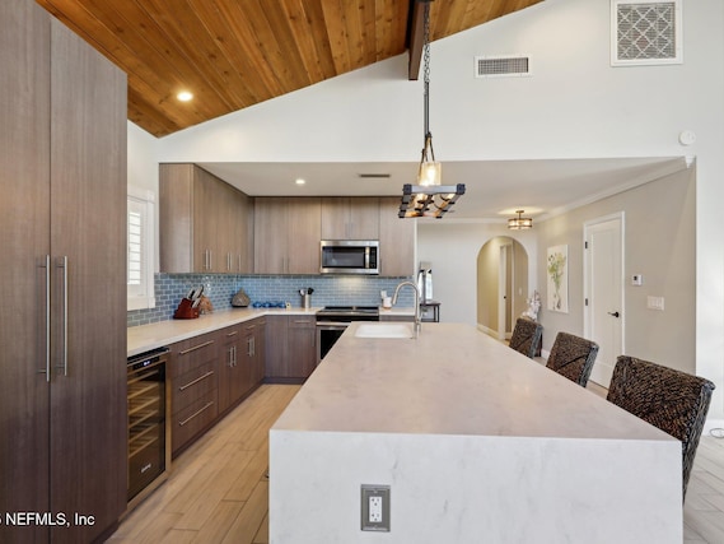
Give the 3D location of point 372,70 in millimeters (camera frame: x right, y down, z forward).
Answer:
(92, -1821, 3439)

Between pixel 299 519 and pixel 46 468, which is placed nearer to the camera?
pixel 299 519

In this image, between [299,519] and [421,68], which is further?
[421,68]

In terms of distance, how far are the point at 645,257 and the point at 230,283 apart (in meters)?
4.79

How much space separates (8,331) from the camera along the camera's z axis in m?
1.31

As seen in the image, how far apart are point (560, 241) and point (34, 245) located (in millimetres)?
6289

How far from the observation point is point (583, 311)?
17.0ft

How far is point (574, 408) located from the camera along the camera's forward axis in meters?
1.21

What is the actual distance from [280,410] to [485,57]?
12.4ft

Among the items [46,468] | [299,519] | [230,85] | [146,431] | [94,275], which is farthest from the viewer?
[230,85]

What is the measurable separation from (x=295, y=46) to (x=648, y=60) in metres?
3.02

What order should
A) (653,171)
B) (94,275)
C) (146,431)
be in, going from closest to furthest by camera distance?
(94,275) < (146,431) < (653,171)

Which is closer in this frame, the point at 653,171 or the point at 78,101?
the point at 78,101

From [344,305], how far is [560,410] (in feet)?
13.3

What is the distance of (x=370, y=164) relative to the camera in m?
3.53

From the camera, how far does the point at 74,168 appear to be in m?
1.62

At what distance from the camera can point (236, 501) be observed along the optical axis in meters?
2.25

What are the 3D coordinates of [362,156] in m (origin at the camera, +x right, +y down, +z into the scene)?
(0.00, -1.05, 3.43)

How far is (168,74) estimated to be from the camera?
8.73ft

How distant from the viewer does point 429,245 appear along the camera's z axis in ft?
25.7

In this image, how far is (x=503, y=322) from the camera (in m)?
8.46

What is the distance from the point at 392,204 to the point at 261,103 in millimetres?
2002

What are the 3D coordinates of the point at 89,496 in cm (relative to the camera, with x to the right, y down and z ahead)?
(-122, 100, 169)
